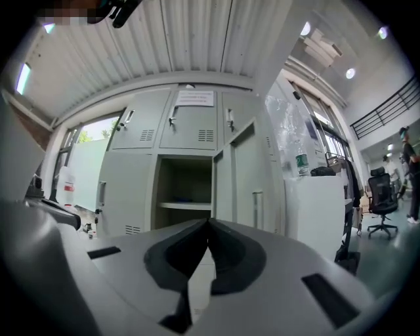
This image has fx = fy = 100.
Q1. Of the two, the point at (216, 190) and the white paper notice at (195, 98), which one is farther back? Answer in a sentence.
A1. It's the white paper notice at (195, 98).

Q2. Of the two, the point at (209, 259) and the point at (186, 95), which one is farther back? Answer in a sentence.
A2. It's the point at (186, 95).

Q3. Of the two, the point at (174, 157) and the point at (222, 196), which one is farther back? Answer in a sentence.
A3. It's the point at (174, 157).

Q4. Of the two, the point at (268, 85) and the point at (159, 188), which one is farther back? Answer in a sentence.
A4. It's the point at (268, 85).

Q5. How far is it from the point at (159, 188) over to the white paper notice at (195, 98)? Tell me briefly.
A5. Straight line: 20.6in.

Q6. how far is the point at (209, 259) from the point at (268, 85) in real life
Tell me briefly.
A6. Around 76.1in.

